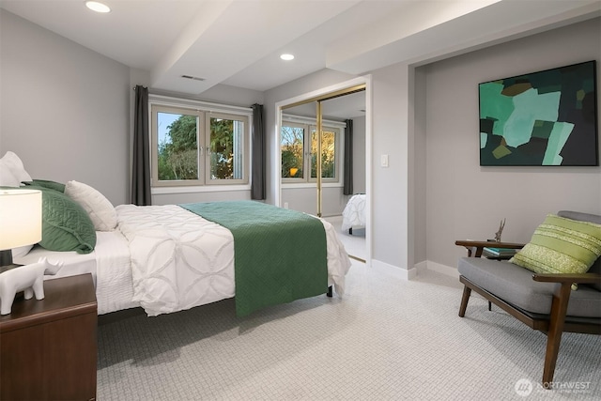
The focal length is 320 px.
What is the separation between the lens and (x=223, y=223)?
2.45m

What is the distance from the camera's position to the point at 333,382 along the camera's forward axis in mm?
1748

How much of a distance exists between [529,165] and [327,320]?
7.10 feet

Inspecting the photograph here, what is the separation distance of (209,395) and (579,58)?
346 cm

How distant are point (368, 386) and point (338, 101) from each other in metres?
3.48

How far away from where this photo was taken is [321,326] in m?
2.38

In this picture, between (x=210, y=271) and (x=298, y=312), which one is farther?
(x=298, y=312)

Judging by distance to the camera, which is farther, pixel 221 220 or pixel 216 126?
pixel 216 126

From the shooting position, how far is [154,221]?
8.39 ft

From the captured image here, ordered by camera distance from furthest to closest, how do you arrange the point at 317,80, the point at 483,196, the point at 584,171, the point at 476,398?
the point at 317,80 → the point at 483,196 → the point at 584,171 → the point at 476,398

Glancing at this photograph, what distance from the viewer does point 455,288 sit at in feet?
10.1

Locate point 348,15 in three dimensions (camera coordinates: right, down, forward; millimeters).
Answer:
(411, -1573, 2752)

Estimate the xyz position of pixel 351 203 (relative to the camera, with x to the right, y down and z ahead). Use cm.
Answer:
(69, 4, 434)

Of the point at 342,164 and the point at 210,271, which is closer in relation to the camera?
the point at 210,271

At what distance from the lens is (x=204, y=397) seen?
1638 millimetres

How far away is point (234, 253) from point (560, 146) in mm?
2667

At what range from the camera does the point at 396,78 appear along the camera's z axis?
3406 millimetres

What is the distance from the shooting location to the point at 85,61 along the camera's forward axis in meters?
3.59

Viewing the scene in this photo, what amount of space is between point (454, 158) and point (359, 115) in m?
1.25

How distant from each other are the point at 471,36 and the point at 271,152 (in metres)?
3.42

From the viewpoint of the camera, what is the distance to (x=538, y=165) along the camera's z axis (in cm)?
273

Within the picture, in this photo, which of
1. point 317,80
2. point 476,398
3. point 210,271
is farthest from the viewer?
point 317,80

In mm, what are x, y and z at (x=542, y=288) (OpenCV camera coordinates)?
(1376, 502, 1842)
